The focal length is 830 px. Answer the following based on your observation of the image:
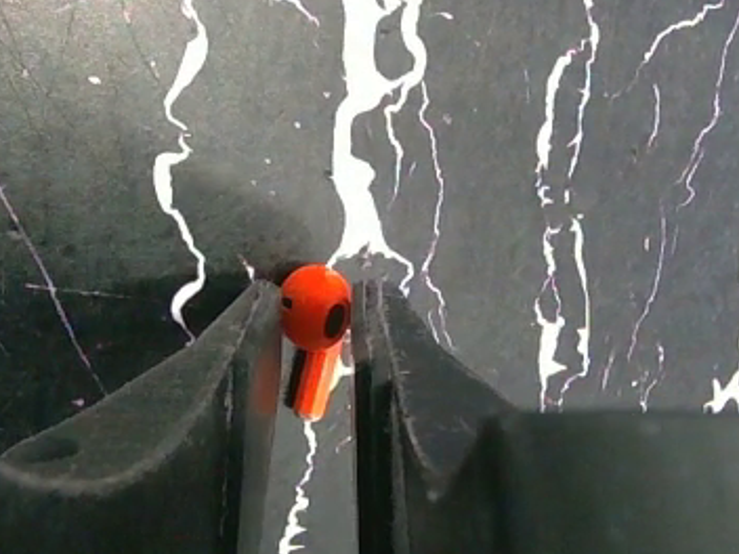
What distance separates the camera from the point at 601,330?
21.9cm

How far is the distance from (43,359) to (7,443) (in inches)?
0.59

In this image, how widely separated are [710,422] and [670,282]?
20.7 cm

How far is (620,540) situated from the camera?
0.107ft

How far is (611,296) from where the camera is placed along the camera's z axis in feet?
0.713

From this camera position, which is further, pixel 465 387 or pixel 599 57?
pixel 599 57

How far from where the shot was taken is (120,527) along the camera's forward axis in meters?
0.049

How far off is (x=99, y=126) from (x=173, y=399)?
59mm

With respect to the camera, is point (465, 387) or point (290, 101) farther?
point (290, 101)

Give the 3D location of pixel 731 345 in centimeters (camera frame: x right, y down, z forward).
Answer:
(11.2, 2.1, 25.8)

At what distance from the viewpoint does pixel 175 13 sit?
0.131 meters

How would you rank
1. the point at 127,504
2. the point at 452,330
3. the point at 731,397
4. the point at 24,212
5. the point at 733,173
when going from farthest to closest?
1. the point at 731,397
2. the point at 733,173
3. the point at 452,330
4. the point at 24,212
5. the point at 127,504

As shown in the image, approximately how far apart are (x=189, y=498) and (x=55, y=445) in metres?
0.016

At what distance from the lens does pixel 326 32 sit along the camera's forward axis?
14.8cm

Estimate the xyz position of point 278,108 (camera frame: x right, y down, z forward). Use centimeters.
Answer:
(-1.6, -3.1, 14.7)

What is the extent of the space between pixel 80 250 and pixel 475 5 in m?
0.092

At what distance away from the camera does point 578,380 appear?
0.717ft

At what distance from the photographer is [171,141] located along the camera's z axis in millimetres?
137

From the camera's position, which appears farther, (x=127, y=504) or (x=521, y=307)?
(x=521, y=307)

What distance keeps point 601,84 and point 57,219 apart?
0.128 metres

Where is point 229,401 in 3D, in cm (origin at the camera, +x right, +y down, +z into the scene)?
(-1.5, 1.4, 9.3)

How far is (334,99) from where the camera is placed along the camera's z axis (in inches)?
6.03

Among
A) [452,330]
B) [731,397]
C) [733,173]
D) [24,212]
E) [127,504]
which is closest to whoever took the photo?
[127,504]
